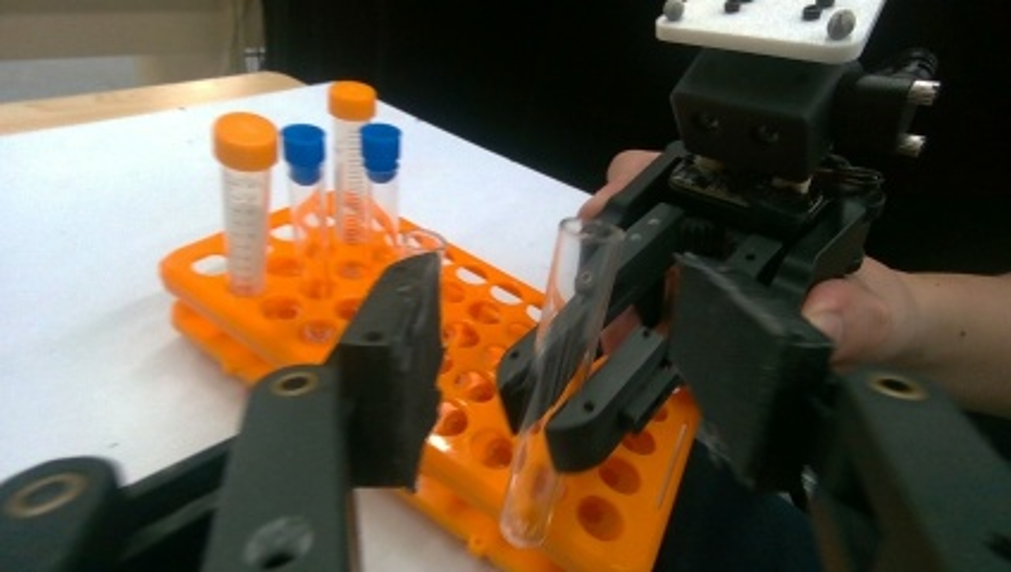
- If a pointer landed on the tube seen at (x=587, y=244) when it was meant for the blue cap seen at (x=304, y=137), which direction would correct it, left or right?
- Left.
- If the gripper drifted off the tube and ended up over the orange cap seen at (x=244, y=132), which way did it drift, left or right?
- Left.
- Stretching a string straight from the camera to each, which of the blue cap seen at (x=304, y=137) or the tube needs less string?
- The tube.
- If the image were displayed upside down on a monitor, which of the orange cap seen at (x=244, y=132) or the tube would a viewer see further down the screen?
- The orange cap.
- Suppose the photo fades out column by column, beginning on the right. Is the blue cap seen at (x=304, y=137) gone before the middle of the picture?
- No.
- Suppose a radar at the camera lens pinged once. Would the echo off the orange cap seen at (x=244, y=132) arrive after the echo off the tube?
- Yes.
